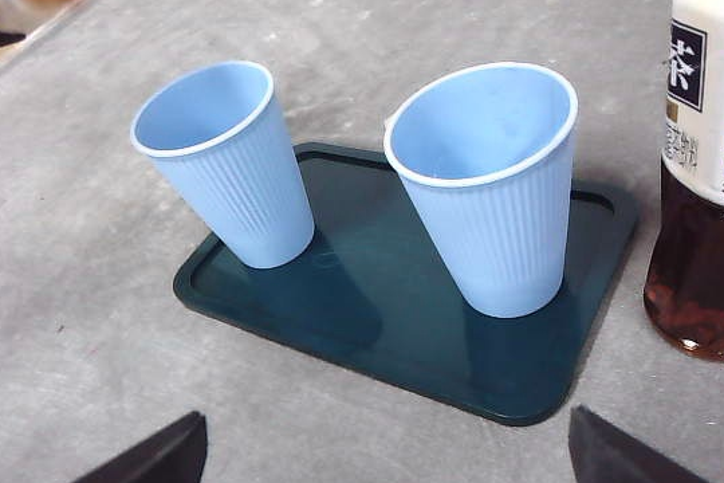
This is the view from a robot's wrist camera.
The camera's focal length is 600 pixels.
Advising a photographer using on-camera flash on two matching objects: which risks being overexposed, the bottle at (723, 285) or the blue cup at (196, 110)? the bottle
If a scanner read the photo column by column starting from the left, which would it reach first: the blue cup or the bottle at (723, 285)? the blue cup
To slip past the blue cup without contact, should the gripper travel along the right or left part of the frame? right
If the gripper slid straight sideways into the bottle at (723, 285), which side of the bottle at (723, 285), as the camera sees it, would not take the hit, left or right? right
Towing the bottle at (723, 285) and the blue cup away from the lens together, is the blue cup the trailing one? no
